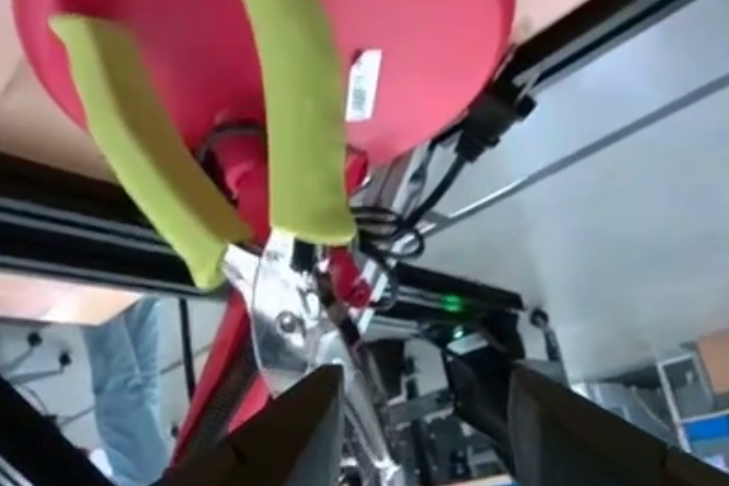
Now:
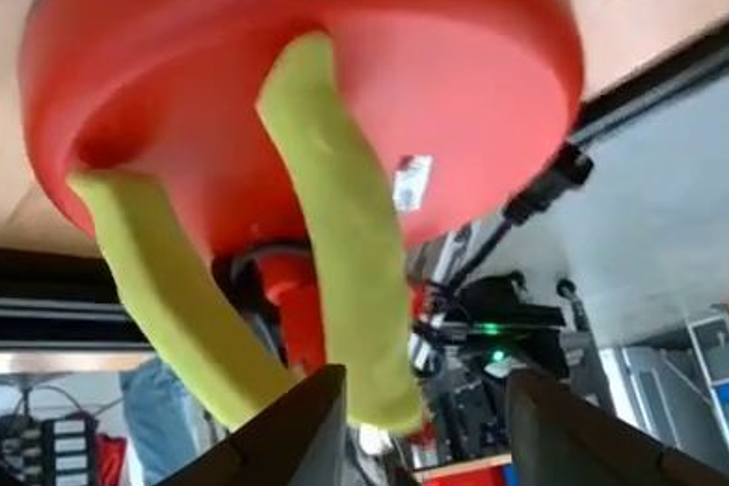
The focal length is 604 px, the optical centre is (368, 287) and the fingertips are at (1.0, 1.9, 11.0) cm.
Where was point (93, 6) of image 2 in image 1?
out of view
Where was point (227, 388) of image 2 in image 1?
[196, 225]
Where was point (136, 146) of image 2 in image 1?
out of view
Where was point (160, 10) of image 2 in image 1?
out of view
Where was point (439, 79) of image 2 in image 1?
out of view
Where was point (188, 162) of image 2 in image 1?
[162, 32]
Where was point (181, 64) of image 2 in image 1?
out of view
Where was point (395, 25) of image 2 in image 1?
out of view
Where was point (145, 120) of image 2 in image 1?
out of view
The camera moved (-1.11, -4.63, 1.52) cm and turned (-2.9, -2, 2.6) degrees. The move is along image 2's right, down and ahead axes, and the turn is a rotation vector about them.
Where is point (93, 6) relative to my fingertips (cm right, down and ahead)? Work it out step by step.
In image 1: out of view, so can't triangulate
Depth by eye ≈ 12.1 cm
Right of the camera = (x - centre x) · depth / focal length = (93 - 368) · 12.1 / 604 = -5.5 cm
Down from the camera = (y - centre y) · depth / focal length = (6 - 287) · 12.1 / 604 = -5.6 cm
From the fingertips = (right, down, depth) - fingertips = (-5.5, -5.6, 12.1) - (1.0, 1.9, 11.0) = (-6.5, -7.5, 1.1) cm
Would the fingertips close on that exact spot? no
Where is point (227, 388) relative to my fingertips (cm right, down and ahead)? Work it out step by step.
In image 1: (196, 225)
Lens distortion: small
Without the rotation = (196, 225) rotated by (2.9, 2, -2.6) degrees = (214, 202)
Shift in y = 202 - 388 = -186 px
Pixels from centre = 202 - 287 = -85 px
Depth = (focal length · move down - pixels from centre · move ahead) / shift = (604 · (-4.63) - (-85) · 1.52) / (-186) = (-2796.52 - (-129.2)) / (-186) = -2667.32 / (-186) = 14.3 cm
Right of the camera = (x - centre x) · depth / focal length = (227 - 368) · 14.3 / 604 = -3.3 cm
Down from the camera = (y - centre y) · depth / focal length = (388 - 287) · 14.3 / 604 = 2.4 cm
From the fingertips = (right, down, depth) - fingertips = (-3.3, 2.4, 14.3) - (1.0, 1.9, 11.0) = (-4.3, 0.5, 3.3) cm
Would the fingertips close on that exact spot? no
